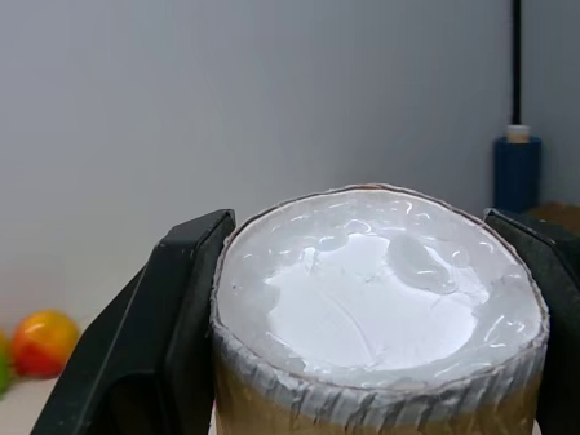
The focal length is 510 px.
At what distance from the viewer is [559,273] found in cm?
7.1

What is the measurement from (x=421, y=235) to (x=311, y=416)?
0.037 m

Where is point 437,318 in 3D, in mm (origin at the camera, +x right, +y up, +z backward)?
(21, -14, -72)

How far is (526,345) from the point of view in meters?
0.066

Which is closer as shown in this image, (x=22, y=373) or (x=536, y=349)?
(x=536, y=349)

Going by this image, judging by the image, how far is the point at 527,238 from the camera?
8.2 cm

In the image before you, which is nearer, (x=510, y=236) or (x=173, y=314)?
(x=173, y=314)

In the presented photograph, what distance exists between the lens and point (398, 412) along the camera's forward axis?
0.062 metres

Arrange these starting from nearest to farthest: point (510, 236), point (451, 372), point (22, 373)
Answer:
point (451, 372) → point (510, 236) → point (22, 373)

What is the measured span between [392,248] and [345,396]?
0.030 meters

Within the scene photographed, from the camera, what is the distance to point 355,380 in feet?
0.212

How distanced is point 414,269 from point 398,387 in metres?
0.024

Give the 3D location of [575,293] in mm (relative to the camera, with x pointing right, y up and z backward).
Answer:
(38, -10, -67)

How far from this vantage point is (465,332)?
0.069 m

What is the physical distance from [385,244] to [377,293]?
0.46 inches

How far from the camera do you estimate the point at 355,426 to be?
6.4 cm

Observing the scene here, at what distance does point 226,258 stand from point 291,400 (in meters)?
0.026

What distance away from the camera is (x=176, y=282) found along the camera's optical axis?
71mm

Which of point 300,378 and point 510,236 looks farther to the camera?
point 510,236

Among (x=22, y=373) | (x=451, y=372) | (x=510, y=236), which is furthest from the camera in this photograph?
(x=22, y=373)

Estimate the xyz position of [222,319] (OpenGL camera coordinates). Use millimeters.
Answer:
(-9, -14, -72)

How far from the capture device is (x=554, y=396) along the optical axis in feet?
0.230
